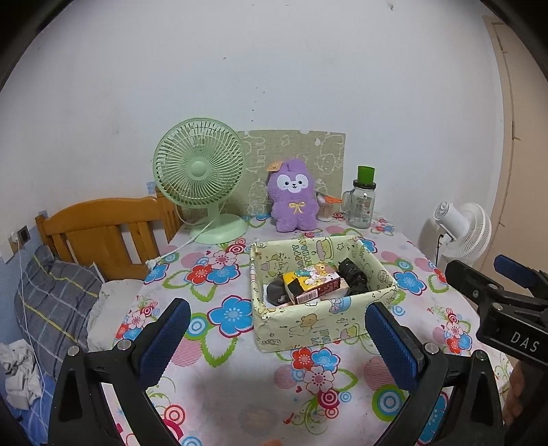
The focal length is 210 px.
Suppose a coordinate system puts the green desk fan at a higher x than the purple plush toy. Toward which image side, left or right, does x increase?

left

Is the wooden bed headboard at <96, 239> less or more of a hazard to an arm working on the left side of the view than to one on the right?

more

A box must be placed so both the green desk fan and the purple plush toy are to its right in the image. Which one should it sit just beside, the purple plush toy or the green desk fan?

the green desk fan

